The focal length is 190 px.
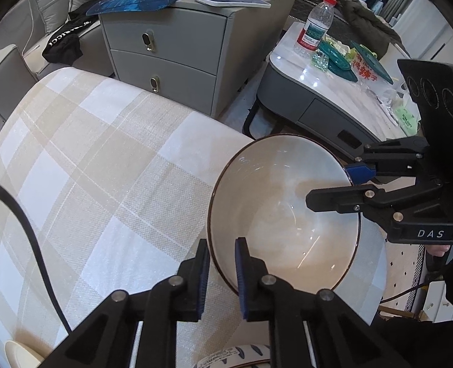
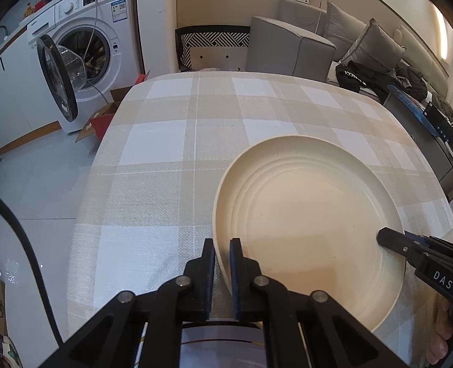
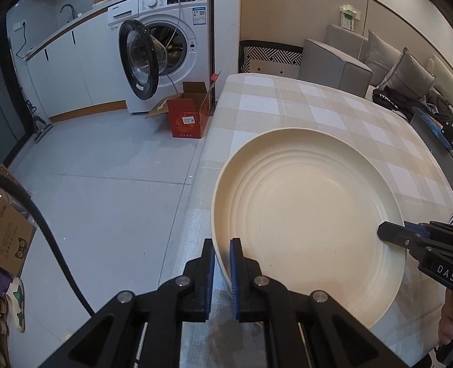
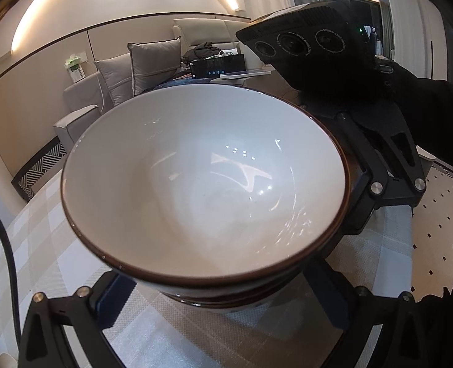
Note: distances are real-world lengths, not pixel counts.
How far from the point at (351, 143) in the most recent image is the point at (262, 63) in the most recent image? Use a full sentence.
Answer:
A straight line from the point at (262, 63) in the most recent image to the point at (351, 143) in the most recent image would be 67.2 cm long.
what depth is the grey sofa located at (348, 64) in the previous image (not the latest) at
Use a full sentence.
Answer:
In camera coordinates, the grey sofa located at (348, 64) in the previous image (not the latest) has a depth of 61.9 cm.
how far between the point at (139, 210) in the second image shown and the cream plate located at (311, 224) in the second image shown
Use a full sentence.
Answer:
The estimated distance from the cream plate located at (311, 224) in the second image shown to the point at (139, 210) in the second image shown is 15.5 cm.
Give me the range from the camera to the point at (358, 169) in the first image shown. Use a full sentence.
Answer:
The point at (358, 169) in the first image shown is at a depth of 13.0 cm.
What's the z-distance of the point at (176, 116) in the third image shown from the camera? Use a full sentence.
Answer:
The depth of the point at (176, 116) in the third image shown is 88.3 cm.
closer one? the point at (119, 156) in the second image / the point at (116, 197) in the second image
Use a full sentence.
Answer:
Between the point at (119, 156) in the second image and the point at (116, 197) in the second image, the one closer to the camera is the point at (116, 197) in the second image.
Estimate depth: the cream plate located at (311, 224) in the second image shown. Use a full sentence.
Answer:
The camera sees the cream plate located at (311, 224) in the second image shown at a depth of 15.3 cm.
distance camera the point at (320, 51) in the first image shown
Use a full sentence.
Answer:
Along the camera's viewing axis, the point at (320, 51) in the first image shown is 46.0 cm out.
